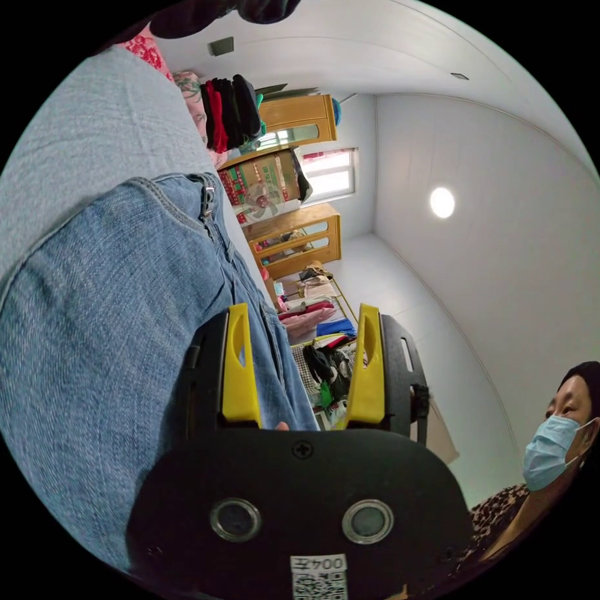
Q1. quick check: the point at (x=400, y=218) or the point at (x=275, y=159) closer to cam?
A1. The point at (x=275, y=159) is the nearer one.

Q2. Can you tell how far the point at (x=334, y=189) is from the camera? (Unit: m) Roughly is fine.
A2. I'd estimate 3.6 m.

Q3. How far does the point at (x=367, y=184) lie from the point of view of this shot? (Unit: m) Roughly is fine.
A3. 3.4 m, roughly.

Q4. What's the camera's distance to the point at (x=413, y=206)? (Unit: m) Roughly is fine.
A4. It's 2.7 m away.

